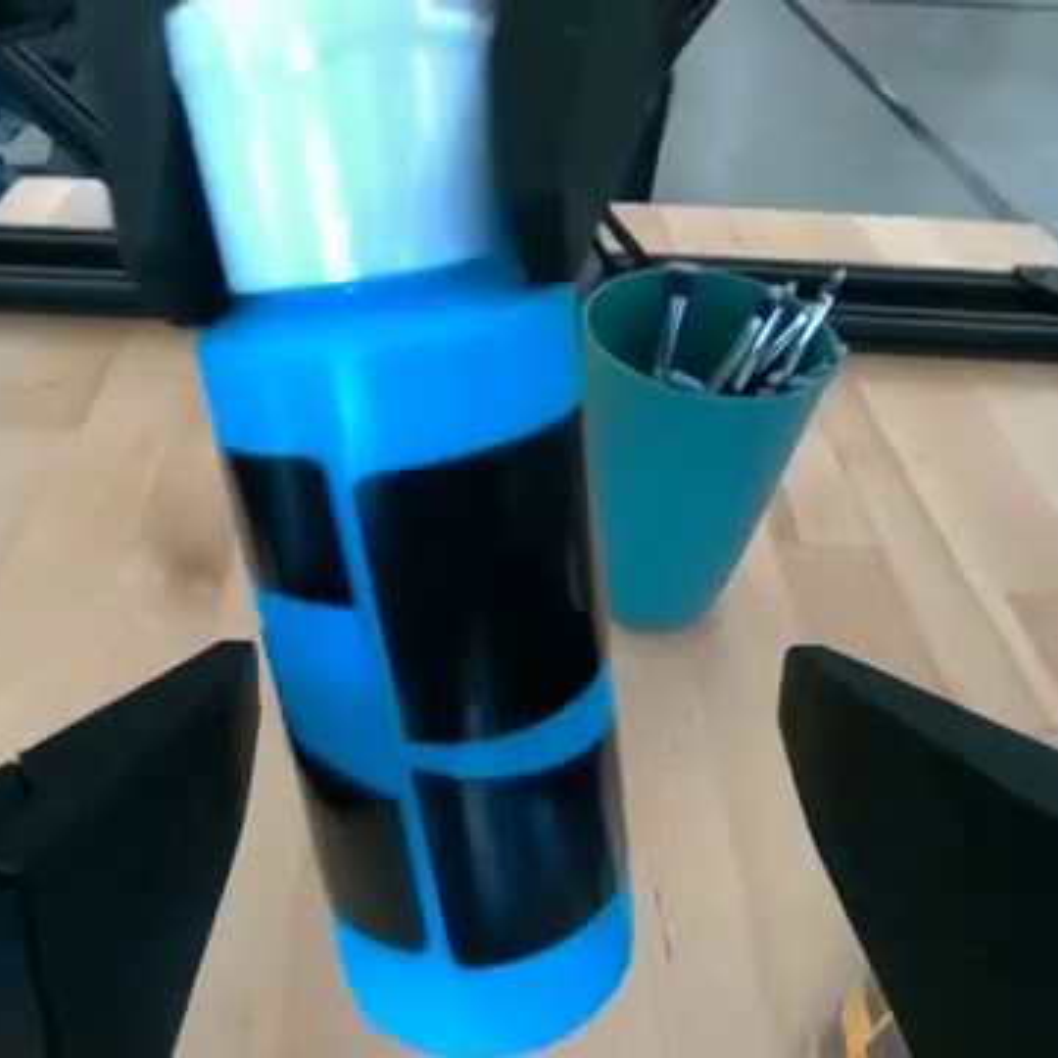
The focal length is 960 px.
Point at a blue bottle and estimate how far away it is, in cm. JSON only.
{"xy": [392, 362], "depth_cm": 7.0}
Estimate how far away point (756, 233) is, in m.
0.647
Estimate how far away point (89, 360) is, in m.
0.515
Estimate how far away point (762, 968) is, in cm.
28.4
